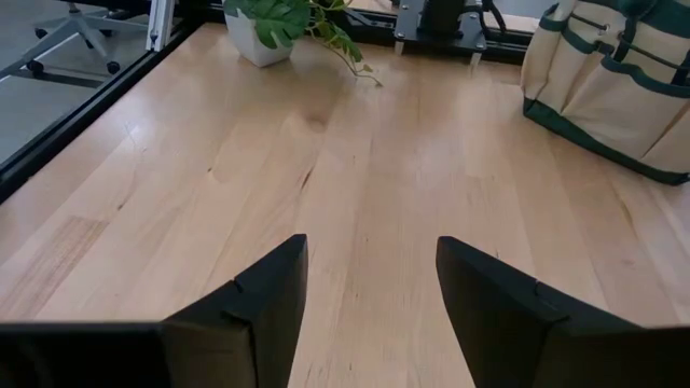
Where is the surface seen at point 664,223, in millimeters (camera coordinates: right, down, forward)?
(278, 27, 299)

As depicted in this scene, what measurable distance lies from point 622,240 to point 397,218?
0.186 metres

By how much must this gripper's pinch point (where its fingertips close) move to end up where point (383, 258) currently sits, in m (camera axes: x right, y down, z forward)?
(0.019, 0.031, 0.151)

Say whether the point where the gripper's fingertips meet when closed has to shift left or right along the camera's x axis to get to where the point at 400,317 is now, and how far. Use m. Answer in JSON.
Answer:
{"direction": "right", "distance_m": 0.027}

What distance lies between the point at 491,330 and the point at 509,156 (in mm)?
311

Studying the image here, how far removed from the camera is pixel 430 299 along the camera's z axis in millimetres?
240

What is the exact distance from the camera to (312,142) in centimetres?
34.4

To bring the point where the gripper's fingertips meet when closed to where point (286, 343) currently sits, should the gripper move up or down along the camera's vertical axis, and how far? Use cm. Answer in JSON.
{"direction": "down", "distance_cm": 1.7}

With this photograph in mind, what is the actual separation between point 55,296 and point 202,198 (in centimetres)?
11.4

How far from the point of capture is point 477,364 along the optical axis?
0.082 metres

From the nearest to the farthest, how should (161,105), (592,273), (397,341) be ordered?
1. (397,341)
2. (592,273)
3. (161,105)

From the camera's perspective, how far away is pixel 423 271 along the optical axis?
255mm

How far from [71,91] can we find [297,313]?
2.236 meters

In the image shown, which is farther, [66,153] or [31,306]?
[66,153]

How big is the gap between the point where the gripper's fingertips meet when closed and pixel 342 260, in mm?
152

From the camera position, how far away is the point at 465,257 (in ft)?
0.288

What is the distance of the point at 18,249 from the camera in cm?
24.8

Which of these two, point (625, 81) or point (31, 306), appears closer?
point (31, 306)

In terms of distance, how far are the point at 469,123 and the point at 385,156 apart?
11.5cm

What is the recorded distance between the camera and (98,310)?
0.726 feet

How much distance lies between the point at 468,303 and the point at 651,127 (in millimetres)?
337

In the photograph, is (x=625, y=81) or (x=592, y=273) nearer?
(x=592, y=273)

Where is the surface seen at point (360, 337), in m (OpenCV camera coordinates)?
(0.010, 0.092, 0.220)

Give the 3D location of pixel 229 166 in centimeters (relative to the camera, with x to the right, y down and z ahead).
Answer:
(-10.4, -2.3, 31.6)

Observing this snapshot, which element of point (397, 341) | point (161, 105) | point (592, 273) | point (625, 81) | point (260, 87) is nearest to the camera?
point (397, 341)

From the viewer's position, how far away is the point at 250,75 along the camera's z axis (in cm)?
42.1

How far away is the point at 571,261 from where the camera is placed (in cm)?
26.7
